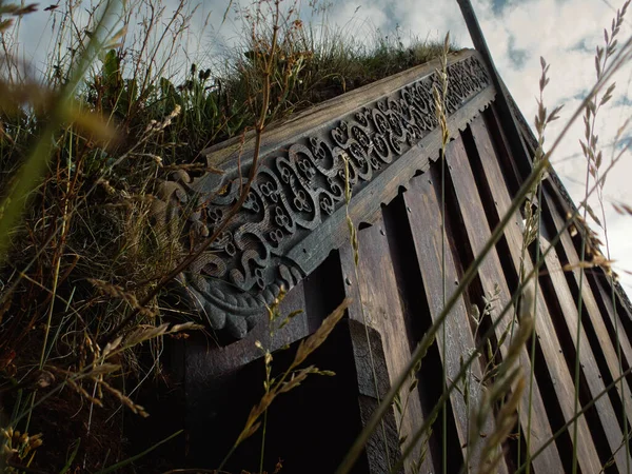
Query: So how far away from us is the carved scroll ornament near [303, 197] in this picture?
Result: Approx. 426.7 cm
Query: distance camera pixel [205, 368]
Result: Approx. 370.3 cm
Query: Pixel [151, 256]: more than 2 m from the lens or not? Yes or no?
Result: Yes
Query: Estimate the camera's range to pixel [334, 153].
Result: Approx. 457.7 cm
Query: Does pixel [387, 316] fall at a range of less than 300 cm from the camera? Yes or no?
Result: No
